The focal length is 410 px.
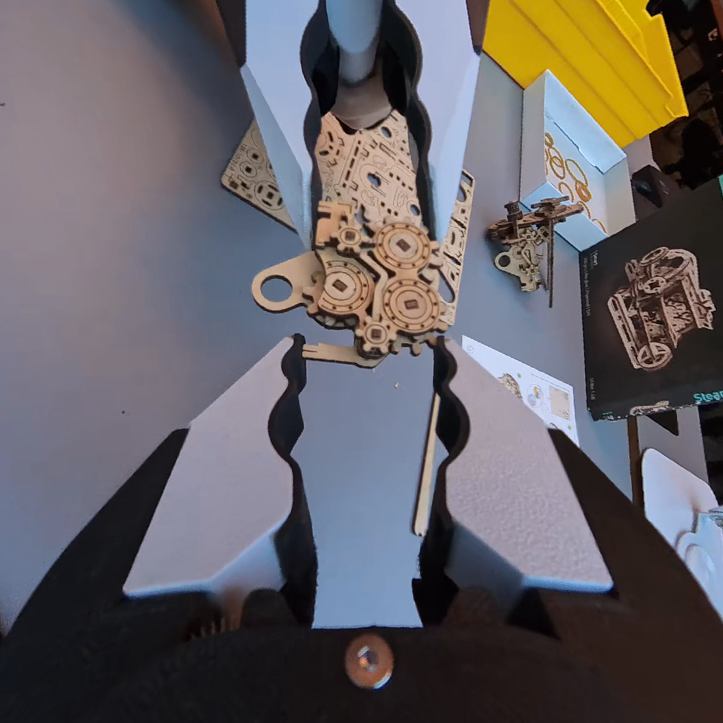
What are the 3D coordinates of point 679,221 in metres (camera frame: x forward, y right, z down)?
(0.366, 0.290, -0.125)

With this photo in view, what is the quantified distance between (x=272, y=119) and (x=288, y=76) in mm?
15

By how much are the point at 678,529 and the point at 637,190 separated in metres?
0.475

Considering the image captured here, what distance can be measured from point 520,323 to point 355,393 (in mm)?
191

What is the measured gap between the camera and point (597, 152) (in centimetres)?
54.0

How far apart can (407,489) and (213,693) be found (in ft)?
0.687

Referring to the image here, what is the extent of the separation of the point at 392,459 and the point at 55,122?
0.792 ft

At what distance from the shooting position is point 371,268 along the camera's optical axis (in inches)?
5.24

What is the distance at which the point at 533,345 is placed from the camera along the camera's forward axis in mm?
362

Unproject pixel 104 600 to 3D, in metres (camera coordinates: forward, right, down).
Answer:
(0.061, -0.037, 0.035)

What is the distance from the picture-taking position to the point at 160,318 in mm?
202

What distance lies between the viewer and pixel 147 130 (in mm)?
228

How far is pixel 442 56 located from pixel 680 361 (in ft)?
1.015

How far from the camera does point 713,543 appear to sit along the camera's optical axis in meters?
0.421

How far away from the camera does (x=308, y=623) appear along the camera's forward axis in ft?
0.635

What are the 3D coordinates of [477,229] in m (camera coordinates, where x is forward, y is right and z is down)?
(0.365, 0.104, -0.116)

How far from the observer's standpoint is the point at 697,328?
1.047ft

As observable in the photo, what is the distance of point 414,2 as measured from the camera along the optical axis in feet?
0.470
